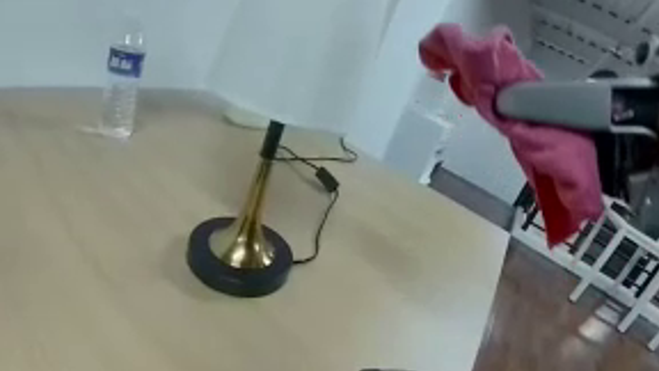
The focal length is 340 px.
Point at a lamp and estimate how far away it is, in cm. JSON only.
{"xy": [298, 49], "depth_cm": 26.3}
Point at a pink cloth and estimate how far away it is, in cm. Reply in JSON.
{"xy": [559, 159], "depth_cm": 19.9}
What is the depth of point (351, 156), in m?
1.005
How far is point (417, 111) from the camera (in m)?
2.040
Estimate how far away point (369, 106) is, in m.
1.567
